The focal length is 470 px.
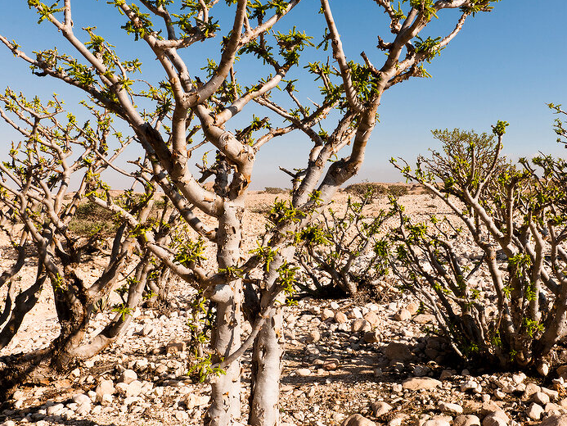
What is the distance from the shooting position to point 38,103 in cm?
565

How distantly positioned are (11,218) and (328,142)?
4058 millimetres

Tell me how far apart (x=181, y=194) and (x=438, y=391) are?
3021 mm

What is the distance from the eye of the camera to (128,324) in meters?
6.21

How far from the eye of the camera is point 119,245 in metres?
5.27

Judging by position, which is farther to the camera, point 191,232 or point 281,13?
point 191,232

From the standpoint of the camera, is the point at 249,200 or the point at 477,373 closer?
the point at 477,373

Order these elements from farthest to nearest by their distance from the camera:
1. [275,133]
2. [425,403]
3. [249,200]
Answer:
[249,200], [425,403], [275,133]

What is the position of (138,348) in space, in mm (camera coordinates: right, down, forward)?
(-1874, 1788, 6495)

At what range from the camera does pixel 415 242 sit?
4.68 meters

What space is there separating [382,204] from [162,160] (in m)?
25.1

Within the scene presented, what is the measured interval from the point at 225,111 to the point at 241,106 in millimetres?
128

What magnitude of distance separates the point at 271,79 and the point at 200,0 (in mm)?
717

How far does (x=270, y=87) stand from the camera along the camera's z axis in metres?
3.14

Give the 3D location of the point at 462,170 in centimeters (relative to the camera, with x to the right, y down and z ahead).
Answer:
(161, -38, 408)

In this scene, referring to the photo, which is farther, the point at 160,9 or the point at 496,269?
the point at 496,269

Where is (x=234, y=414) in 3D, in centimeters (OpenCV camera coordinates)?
(-33, 142, 337)

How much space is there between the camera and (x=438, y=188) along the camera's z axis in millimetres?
4098

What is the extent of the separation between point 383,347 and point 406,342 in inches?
11.6

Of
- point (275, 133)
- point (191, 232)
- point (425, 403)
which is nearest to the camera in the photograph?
point (275, 133)

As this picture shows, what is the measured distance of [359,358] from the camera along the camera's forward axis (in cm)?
553

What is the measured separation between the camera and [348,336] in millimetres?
6329

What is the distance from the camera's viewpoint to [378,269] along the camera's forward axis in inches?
298
